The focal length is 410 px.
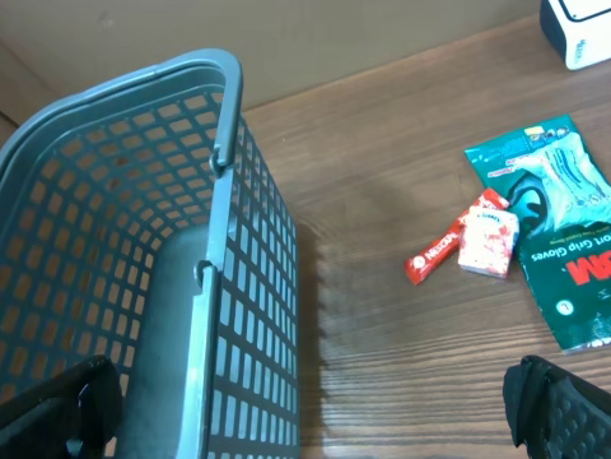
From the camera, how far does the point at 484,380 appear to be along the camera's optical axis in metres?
0.429

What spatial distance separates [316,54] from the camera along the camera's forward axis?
0.721 metres

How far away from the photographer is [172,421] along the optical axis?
0.519 metres

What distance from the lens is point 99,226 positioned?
56.8 centimetres

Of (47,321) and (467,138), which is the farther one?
(467,138)

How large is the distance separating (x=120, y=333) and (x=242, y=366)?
0.320 metres

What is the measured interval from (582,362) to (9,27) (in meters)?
0.902

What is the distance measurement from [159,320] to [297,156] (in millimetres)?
337

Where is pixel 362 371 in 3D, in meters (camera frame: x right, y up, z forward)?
(0.067, -0.166, 0.481)

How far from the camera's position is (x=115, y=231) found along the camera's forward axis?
594mm

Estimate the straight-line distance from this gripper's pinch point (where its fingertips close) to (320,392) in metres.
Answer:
0.423

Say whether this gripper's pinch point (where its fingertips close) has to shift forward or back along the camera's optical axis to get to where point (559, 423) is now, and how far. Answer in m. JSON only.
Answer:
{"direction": "back", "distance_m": 0.018}

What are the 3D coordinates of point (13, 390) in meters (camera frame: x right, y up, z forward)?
(-0.289, -0.159, 0.414)

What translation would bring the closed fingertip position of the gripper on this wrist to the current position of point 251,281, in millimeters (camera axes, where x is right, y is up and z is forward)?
(-49, -11, 269)

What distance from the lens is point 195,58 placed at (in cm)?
42.1

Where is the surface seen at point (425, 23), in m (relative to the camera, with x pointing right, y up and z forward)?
(0.201, 0.343, 0.681)

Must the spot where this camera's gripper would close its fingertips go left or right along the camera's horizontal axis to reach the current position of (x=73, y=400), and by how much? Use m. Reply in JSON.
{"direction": "left", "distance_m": 0.047}

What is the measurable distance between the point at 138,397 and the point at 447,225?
1.536 feet

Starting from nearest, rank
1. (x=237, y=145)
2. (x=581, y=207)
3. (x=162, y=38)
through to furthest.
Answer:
(x=237, y=145)
(x=581, y=207)
(x=162, y=38)

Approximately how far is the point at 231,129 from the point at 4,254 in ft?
0.938

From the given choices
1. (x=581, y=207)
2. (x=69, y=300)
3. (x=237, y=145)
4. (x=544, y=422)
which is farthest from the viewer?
(x=69, y=300)

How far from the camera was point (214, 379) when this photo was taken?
10.13 inches

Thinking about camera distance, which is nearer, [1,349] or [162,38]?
[1,349]

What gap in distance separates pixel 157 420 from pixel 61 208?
0.289 metres

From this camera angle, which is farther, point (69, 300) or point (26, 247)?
point (69, 300)

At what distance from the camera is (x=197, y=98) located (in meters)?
0.464

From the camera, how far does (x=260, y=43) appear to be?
70.0 cm
